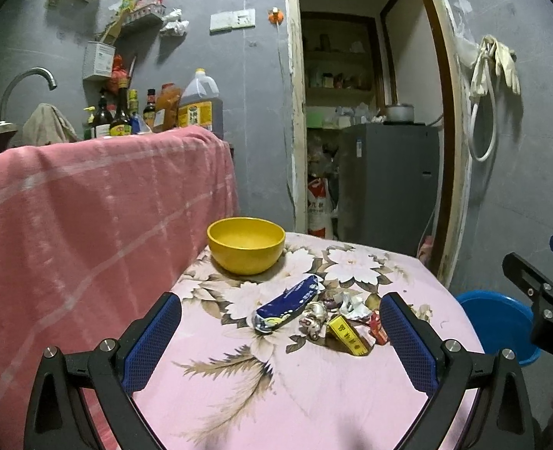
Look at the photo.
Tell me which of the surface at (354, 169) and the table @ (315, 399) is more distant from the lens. the surface at (354, 169)
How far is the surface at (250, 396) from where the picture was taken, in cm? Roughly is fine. 18 cm
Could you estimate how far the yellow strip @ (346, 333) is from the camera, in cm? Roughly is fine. 22 cm
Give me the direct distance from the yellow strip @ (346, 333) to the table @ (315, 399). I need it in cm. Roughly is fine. 8 cm
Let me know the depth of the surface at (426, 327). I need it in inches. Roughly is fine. 3 in
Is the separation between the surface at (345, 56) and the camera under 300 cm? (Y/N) Y
